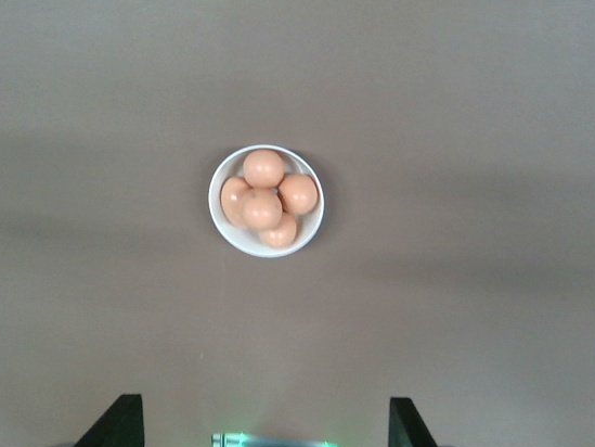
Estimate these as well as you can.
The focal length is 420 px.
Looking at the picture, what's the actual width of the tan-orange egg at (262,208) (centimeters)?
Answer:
The breadth of the tan-orange egg at (262,208) is about 4.2 cm.
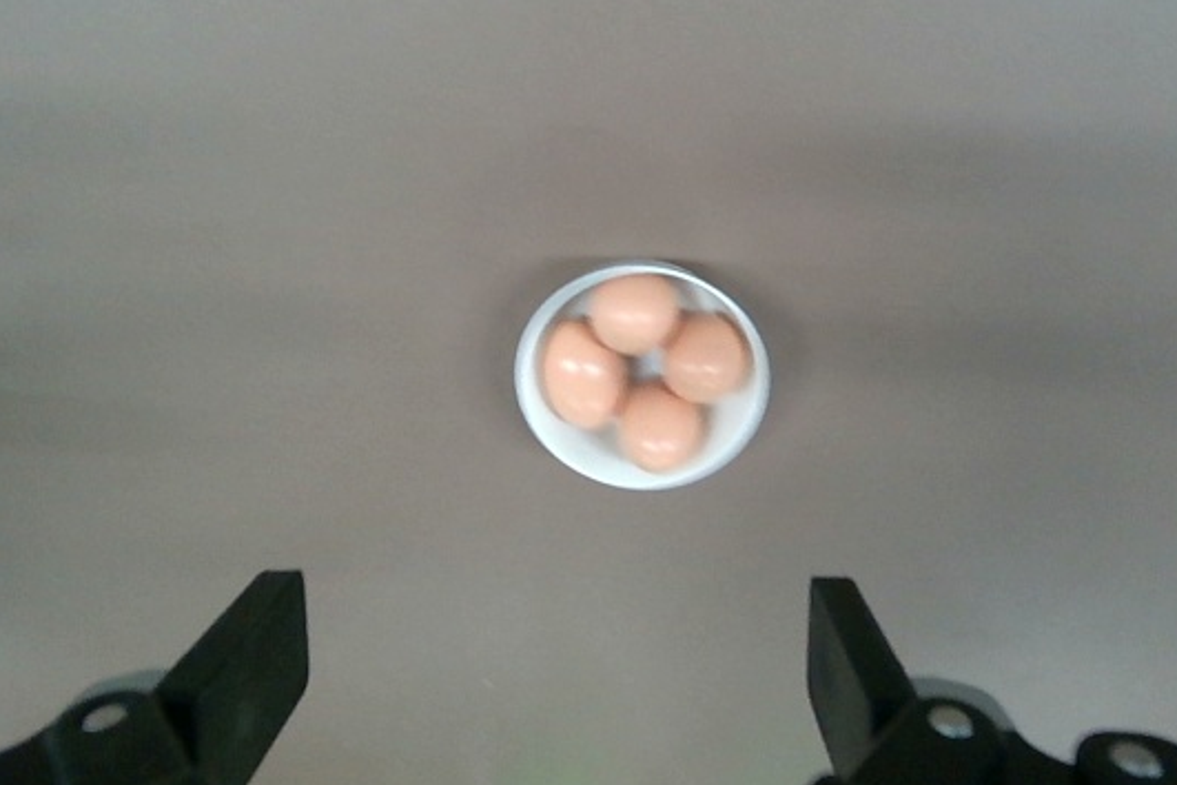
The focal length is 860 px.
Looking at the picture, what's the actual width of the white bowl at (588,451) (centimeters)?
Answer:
The breadth of the white bowl at (588,451) is about 12.3 cm.
